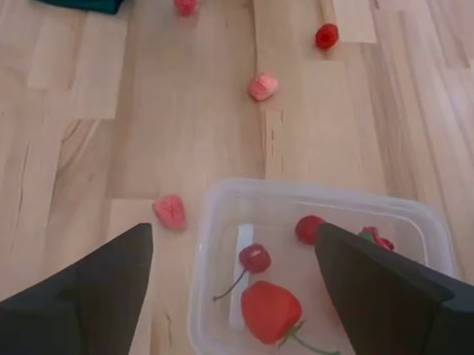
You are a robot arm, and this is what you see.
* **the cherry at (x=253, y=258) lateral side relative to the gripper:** right
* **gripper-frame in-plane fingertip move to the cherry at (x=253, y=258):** 2 centimeters to the right and 9 centimeters down
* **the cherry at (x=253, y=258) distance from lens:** 25 centimeters
